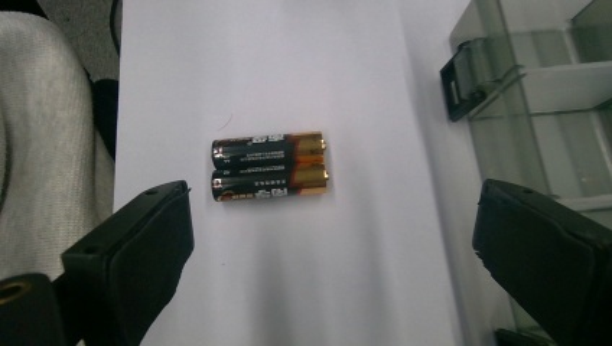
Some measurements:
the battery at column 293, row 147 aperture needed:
13 mm
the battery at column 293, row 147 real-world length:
50 mm
